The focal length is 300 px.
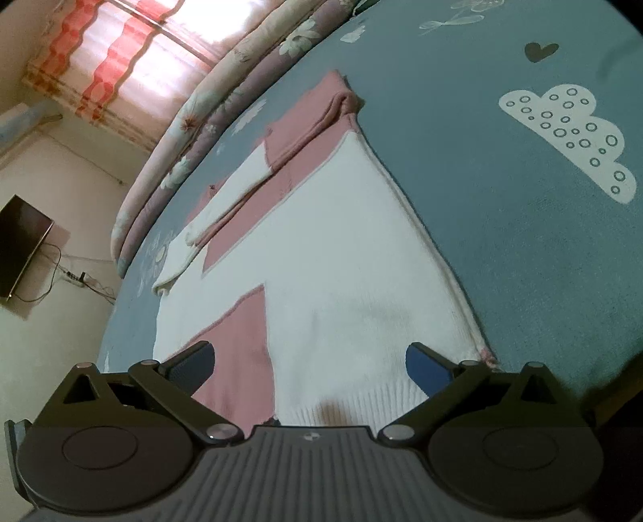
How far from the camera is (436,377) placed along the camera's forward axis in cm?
10.0

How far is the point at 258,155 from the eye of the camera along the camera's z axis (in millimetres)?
456

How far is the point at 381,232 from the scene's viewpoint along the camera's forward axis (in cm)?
19.8

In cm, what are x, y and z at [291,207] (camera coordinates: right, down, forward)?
(-2.0, -7.1, 30.9)

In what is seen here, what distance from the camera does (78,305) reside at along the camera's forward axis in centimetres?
151.4

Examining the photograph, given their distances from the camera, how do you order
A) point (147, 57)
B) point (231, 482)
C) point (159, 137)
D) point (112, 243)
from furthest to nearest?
1. point (159, 137)
2. point (147, 57)
3. point (112, 243)
4. point (231, 482)

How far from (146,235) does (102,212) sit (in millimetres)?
1219

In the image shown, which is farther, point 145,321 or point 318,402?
point 145,321

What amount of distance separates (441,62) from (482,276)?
268 millimetres

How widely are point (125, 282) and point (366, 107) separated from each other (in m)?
1.259

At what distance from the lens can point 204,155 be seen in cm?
105.5

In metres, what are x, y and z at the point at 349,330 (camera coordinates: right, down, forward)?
(0.024, 0.034, 0.184)

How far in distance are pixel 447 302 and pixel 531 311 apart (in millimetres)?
45

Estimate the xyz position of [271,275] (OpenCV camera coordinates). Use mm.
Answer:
(-37, 0, 277)

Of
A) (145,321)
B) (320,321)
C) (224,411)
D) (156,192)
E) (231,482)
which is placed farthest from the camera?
(156,192)

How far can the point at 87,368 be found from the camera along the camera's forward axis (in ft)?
0.240

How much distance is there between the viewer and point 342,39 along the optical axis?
0.580 metres

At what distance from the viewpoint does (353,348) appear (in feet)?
0.579

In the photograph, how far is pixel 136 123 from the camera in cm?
211.5

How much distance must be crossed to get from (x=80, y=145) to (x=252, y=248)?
2949 mm

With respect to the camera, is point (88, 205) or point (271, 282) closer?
point (271, 282)

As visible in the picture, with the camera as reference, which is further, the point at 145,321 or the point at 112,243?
the point at 112,243

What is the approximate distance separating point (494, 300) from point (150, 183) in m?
1.341
